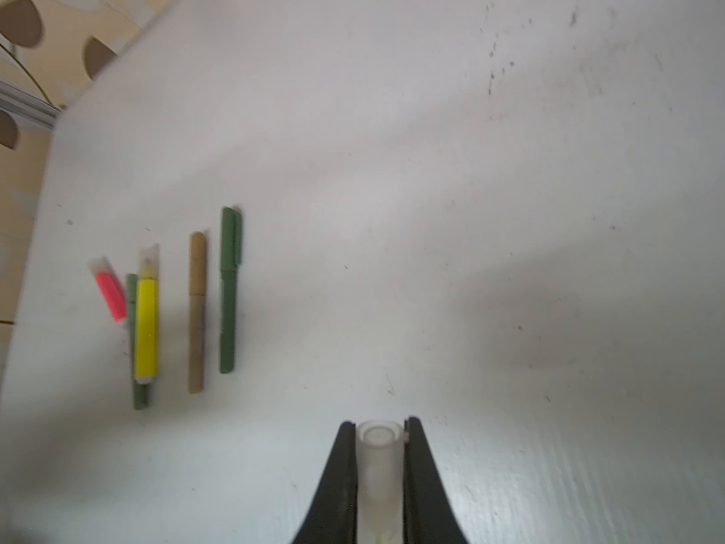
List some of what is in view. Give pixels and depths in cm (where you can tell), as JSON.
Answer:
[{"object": "clear pen cap", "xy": [378, 452]}, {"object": "tan pen", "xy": [196, 311], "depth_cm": 28.1}, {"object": "grey-green pen", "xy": [135, 339], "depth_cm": 30.9}, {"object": "pink marker", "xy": [111, 293], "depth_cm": 35.6}, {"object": "dark green pen", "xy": [228, 291], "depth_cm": 26.5}]

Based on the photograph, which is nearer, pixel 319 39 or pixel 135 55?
pixel 319 39

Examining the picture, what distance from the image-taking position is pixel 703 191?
13.3 cm

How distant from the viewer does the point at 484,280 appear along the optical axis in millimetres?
172

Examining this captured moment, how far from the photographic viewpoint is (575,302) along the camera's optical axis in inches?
5.87

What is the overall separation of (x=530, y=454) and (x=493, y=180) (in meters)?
0.139

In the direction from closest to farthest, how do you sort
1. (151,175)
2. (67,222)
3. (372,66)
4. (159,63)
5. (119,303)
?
(372,66) → (119,303) → (151,175) → (159,63) → (67,222)

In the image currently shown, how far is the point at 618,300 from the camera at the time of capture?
14.1 cm

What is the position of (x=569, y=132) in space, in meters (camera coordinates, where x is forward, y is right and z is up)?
(0.165, 0.116, 0.073)

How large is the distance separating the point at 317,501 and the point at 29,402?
56.8cm

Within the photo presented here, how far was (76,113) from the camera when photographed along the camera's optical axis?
0.582 m

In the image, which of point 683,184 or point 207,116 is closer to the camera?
point 683,184

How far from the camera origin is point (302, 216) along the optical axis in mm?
249

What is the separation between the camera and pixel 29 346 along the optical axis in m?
0.459

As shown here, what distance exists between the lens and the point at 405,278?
0.640 ft

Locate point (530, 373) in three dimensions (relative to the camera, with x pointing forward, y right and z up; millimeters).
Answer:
(153, 86, -48)

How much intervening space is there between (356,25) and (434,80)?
10.6 cm

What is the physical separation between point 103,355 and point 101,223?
0.177 m
